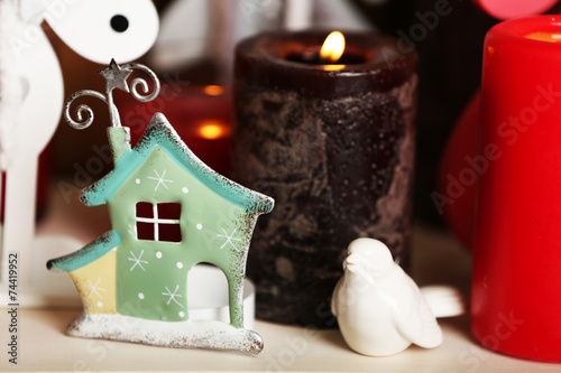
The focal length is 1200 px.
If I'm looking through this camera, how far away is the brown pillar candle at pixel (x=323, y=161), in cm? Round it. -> The range from the camera to the brown pillar candle at pixel (x=323, y=161) is 44 centimetres.
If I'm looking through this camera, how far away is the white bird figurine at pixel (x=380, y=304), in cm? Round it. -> The range from the camera to the white bird figurine at pixel (x=380, y=304) is 42 centimetres.
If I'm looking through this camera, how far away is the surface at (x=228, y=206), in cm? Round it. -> The range from the camera to the surface at (x=228, y=206) is 42 centimetres.
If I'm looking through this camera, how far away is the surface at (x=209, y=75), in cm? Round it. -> The range from the camera to the surface at (x=209, y=75) is 60 centimetres.
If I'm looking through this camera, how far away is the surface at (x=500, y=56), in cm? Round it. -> The range from the camera to the surface at (x=500, y=56) is 42 centimetres.
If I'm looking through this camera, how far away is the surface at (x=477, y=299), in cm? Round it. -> The range from the camera to the surface at (x=477, y=299) is 45 centimetres.
